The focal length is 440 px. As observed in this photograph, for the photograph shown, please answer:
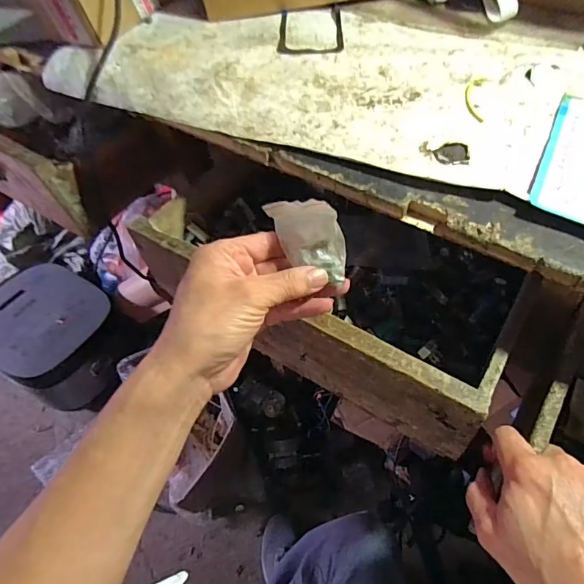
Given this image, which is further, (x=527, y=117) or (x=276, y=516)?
(x=276, y=516)

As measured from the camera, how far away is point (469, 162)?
386 mm

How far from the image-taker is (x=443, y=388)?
344 millimetres

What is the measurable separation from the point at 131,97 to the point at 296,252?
0.297 metres

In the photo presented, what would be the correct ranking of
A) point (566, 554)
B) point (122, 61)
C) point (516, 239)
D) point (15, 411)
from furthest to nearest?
1. point (15, 411)
2. point (122, 61)
3. point (516, 239)
4. point (566, 554)

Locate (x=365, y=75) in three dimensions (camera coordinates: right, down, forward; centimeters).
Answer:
(8.6, -24.5, 48.7)

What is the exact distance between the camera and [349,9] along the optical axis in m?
0.578

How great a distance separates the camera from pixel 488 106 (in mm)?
435

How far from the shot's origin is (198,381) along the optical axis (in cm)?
30.2

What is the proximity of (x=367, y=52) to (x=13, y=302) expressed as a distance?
0.962 meters

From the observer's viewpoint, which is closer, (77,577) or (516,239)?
(77,577)

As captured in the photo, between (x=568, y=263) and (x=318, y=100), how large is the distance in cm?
29.6

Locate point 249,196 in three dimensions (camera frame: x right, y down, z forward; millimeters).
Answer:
(-44, -115, 535)

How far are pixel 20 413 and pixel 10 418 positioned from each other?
0.023m

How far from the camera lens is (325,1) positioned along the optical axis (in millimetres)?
570

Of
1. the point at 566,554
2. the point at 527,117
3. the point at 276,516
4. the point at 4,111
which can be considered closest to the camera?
the point at 566,554

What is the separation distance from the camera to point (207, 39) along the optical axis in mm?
549

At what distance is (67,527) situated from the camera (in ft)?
0.902

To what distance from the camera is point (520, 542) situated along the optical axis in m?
0.272

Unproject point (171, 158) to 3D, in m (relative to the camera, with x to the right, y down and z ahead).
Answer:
(-0.170, -0.198, 0.682)

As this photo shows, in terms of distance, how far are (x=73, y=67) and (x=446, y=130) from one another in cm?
42.3

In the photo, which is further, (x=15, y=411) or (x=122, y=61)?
(x=15, y=411)

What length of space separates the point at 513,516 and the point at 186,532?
858 mm
